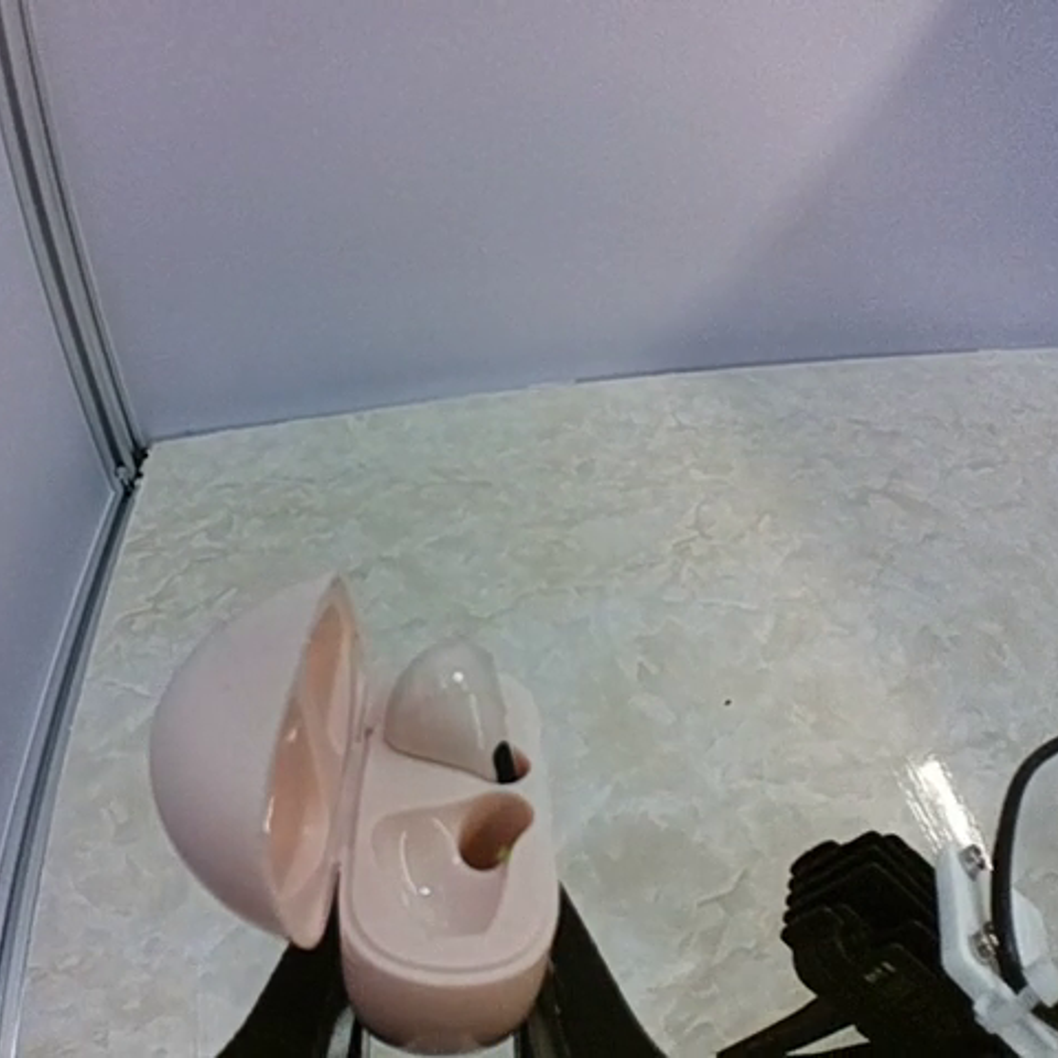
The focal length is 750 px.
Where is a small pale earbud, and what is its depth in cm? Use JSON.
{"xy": [446, 717], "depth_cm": 7.8}
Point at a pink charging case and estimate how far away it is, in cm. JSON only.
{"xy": [289, 803], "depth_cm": 6.3}
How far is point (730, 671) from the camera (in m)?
0.37
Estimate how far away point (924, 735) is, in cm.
32.0
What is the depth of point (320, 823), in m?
0.07
